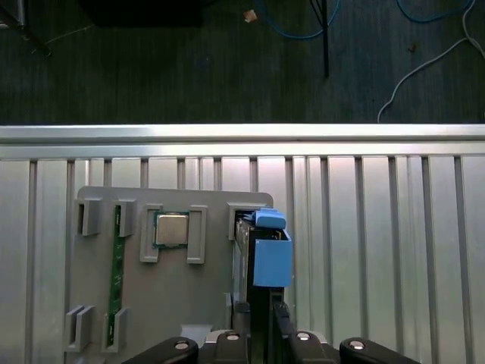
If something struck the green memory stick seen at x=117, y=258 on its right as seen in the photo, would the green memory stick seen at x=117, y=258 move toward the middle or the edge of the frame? The edge.
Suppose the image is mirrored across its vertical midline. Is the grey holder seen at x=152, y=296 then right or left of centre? Right.
